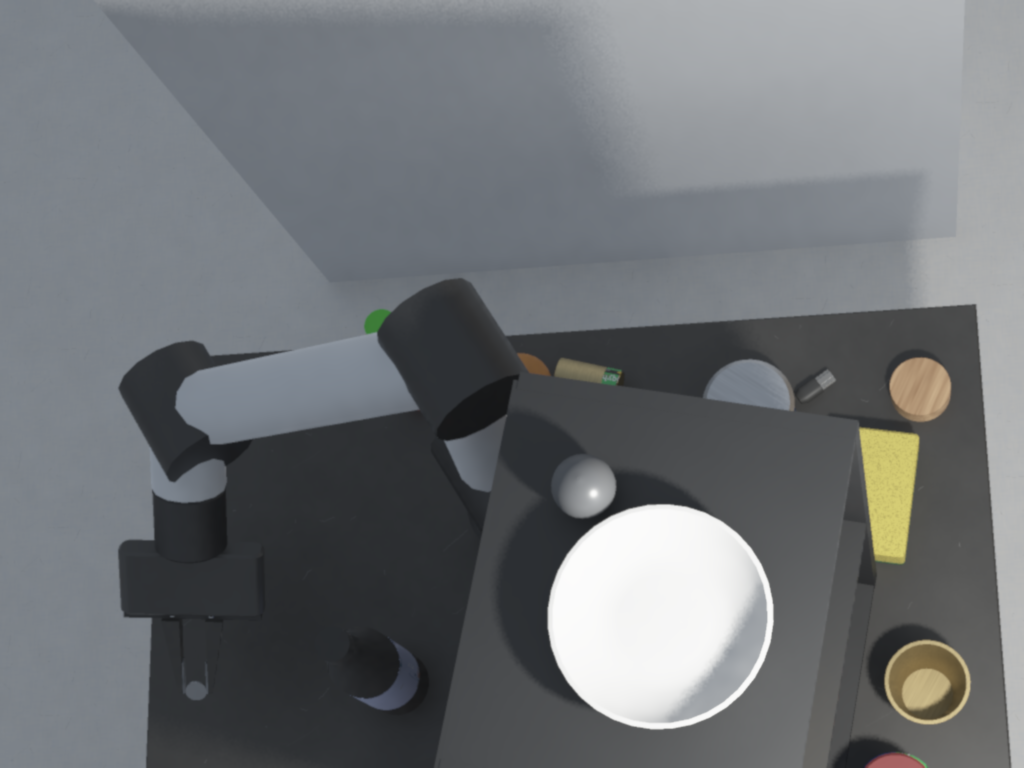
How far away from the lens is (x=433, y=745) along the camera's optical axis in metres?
1.949

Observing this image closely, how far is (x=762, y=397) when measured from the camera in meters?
1.946

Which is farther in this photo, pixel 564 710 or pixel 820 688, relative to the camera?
pixel 820 688

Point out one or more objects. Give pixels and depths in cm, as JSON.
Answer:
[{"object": "cylinder", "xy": [920, 389], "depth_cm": 193.2}, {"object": "ball", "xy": [583, 486], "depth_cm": 138.2}]

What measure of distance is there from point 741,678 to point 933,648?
52.6cm

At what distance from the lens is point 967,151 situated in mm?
2695

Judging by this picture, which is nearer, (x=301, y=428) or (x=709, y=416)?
(x=709, y=416)

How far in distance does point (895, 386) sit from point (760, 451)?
56.1 cm

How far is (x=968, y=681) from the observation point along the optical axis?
5.908ft

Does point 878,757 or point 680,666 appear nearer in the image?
point 680,666

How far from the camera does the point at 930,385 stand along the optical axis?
193.2 centimetres

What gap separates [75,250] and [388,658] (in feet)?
4.089

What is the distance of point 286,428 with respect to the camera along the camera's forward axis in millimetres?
1692

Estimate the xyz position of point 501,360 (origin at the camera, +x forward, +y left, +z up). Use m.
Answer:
(1.539, 0.008, 0.017)

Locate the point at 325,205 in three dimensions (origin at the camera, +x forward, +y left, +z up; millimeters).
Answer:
(2539, 224, 215)

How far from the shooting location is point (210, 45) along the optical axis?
6.930 feet

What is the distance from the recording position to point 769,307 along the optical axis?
268.7 cm

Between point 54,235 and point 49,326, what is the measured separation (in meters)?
0.132
